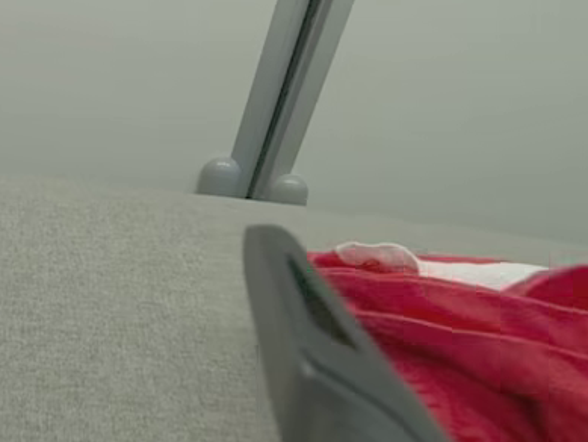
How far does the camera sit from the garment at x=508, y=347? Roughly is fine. 22 centimeters
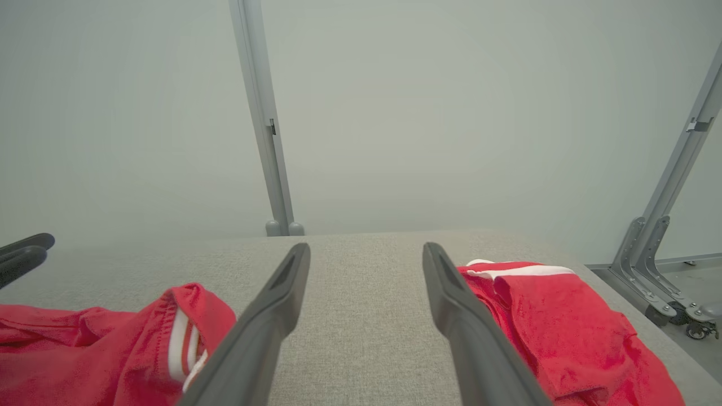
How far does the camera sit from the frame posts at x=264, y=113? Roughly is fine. 63 centimeters
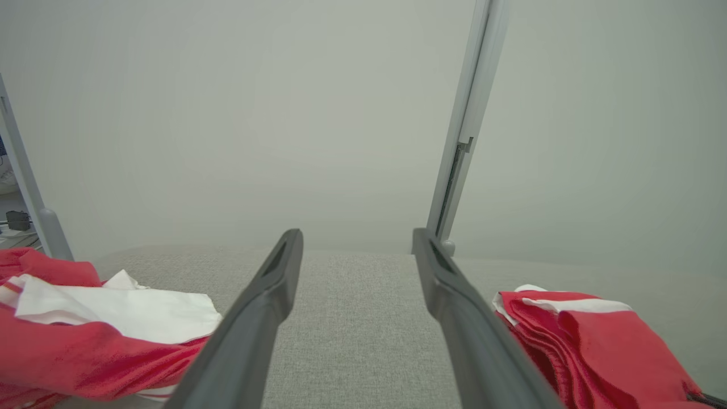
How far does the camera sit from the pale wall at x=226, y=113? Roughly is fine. 60 centimeters
